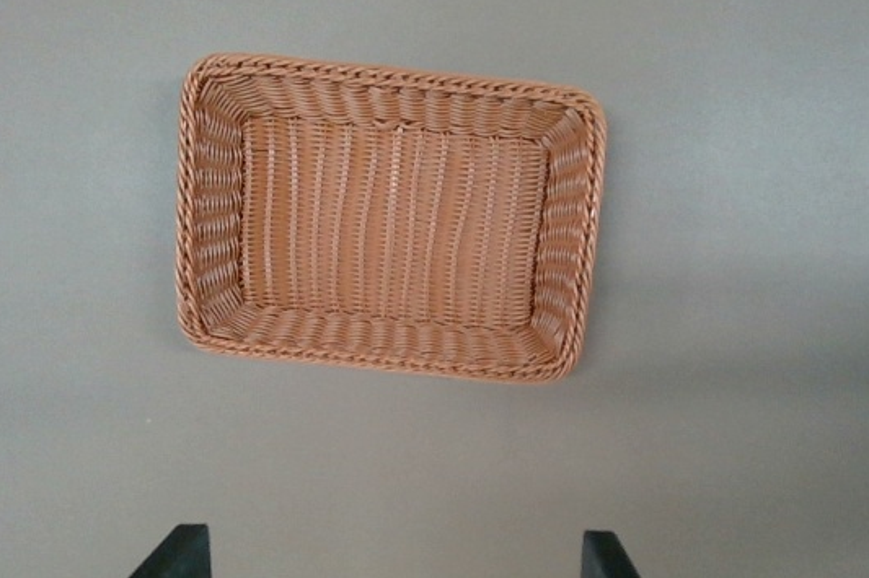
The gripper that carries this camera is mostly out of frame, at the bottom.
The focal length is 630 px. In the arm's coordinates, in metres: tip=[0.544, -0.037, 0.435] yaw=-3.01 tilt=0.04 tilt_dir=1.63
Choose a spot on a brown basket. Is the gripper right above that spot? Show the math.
Brown basket: at (383, 217)
Spot straight below the gripper: (427, 337)
Offset right in the picture ≈ -0.037 m
Offset up in the picture ≈ 0.108 m
Picture right, in the arm's axes = (cos(yaw), sin(yaw)) = (cos(-3.01), sin(-3.01)) = (-0.991, -0.131)
Picture up, in the arm's axes = (-sin(yaw), cos(yaw)) = (0.131, -0.991)
Move = offset right * picture right + offset up * picture up = -0.037 * (-0.991, -0.131) + 0.108 * (0.131, -0.991) = (0.051, -0.102) m
Target = tip + move = (0.544, -0.037) + (0.051, -0.102) = (0.595, -0.139) m
Length of the move = sqrt(0.051^2 + (-0.102)^2) = 0.114 m
Lined up (within 0.02 m)? 0.114 >= 0.02, so no
